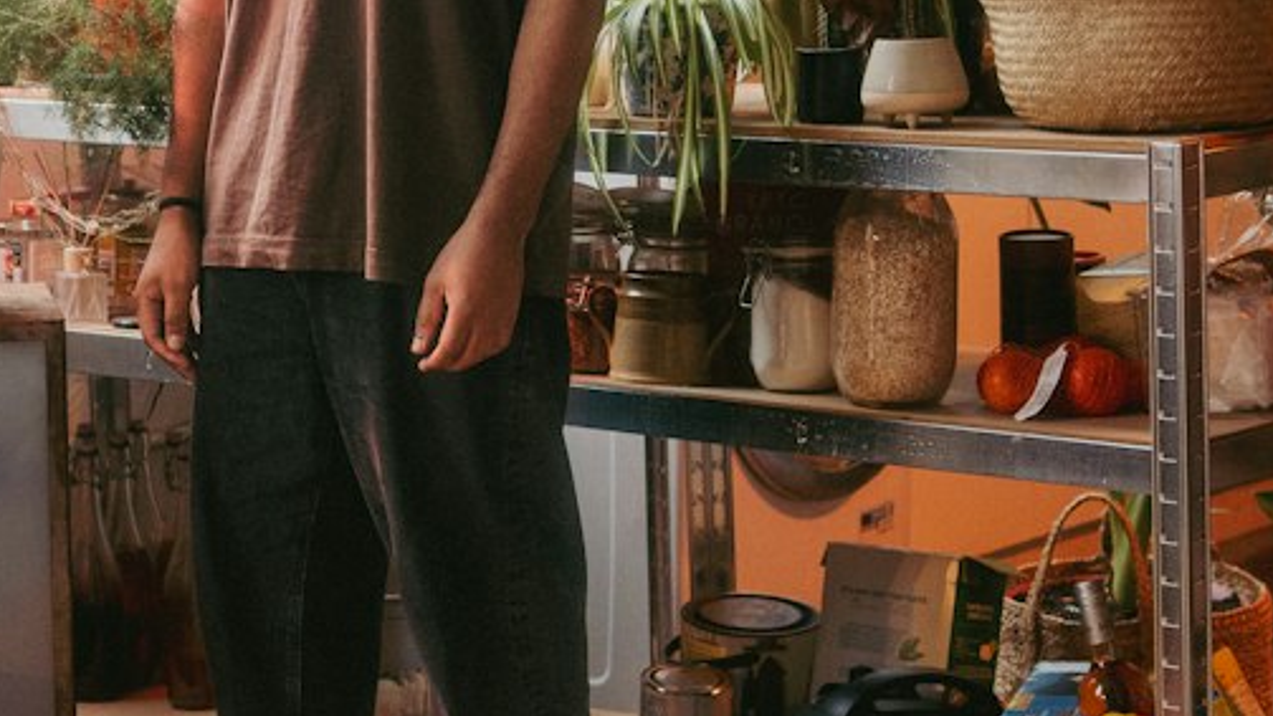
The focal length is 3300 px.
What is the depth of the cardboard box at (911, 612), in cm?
383.4
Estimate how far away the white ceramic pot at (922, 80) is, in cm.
353.7
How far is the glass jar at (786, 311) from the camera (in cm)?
358.4
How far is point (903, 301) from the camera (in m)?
3.48
